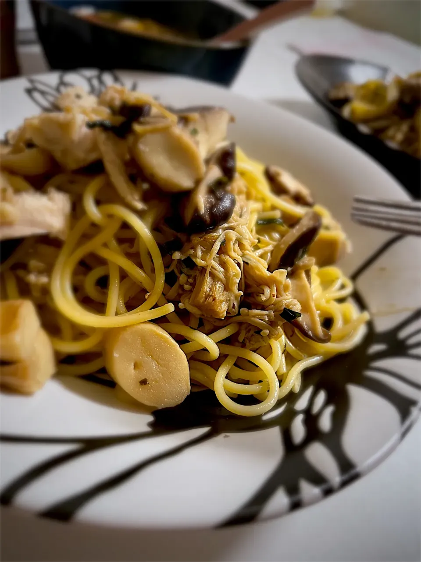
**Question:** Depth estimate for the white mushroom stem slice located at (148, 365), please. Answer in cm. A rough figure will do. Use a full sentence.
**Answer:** Measured from the camera, the white mushroom stem slice located at (148, 365) is 19 centimetres away.

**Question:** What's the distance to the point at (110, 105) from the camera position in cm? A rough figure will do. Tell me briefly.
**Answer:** The point at (110, 105) is at a depth of 22 centimetres.

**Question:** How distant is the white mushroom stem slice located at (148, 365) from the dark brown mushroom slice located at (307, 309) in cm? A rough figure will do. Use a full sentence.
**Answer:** The direct distance between the dark brown mushroom slice located at (307, 309) and the white mushroom stem slice located at (148, 365) works out to 6 centimetres.

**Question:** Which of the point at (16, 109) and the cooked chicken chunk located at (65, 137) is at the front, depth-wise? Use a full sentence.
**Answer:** Between the cooked chicken chunk located at (65, 137) and the point at (16, 109), the nearer to the camera turns out to be the cooked chicken chunk located at (65, 137).

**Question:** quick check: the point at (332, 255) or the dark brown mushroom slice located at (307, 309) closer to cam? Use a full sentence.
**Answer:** Checking the point at (332, 255) against the dark brown mushroom slice located at (307, 309), the one with less depth is the dark brown mushroom slice located at (307, 309).

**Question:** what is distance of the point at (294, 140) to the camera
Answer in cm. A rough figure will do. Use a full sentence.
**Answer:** Looking through the camera, the point at (294, 140) is about 29 centimetres away.

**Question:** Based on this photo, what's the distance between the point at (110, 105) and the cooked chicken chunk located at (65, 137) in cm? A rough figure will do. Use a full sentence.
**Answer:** The vector from the point at (110, 105) to the cooked chicken chunk located at (65, 137) has a length of 3 centimetres.

